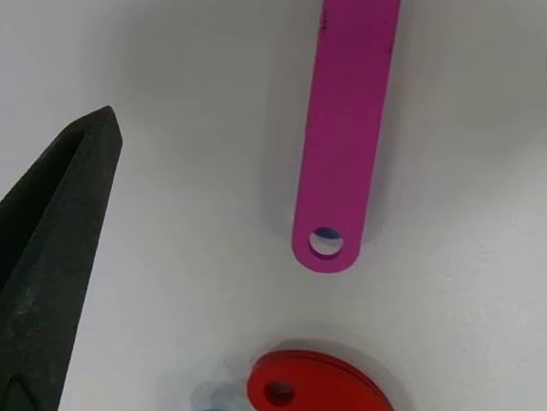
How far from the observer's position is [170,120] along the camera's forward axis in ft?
0.600

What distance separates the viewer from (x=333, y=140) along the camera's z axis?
0.532 feet

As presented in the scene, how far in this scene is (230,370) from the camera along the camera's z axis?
7.96 inches

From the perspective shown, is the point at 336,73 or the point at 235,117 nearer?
the point at 336,73

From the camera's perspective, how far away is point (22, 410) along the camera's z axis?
83mm

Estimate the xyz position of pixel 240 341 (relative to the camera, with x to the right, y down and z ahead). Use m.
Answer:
(-0.010, 0.042, 0.199)

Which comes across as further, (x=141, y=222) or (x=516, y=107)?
(x=141, y=222)

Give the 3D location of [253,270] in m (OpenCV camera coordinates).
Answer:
(-0.006, 0.020, 0.192)

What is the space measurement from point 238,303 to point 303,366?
28mm

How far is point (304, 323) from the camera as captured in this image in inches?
7.62

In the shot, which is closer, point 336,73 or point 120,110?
point 336,73

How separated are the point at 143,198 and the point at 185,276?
0.028 meters

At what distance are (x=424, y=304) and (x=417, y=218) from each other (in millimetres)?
27

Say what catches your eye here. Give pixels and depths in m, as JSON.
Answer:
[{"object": "slanted pink strip", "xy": [354, 42], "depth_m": 0.154}]

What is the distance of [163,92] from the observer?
181 mm

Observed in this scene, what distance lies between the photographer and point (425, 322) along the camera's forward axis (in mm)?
188

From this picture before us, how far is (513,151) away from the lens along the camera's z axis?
169 mm
